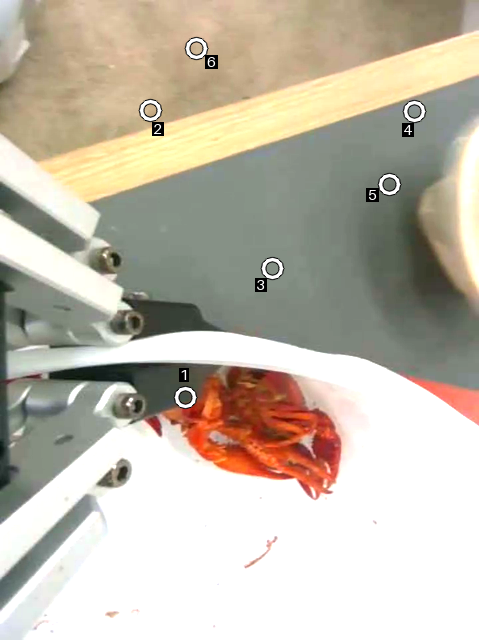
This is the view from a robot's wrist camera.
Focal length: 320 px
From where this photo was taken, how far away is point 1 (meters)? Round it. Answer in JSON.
{"answer_m": 0.11}
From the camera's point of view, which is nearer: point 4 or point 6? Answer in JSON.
{"answer": "point 4"}
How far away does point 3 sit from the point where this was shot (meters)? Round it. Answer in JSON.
{"answer_m": 0.28}
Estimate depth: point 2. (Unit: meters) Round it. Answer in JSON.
{"answer_m": 0.93}
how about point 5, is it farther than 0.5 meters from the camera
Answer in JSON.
{"answer": false}
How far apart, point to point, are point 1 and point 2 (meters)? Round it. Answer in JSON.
{"answer_m": 1.06}
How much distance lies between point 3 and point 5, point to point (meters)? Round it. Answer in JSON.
{"answer_m": 0.12}
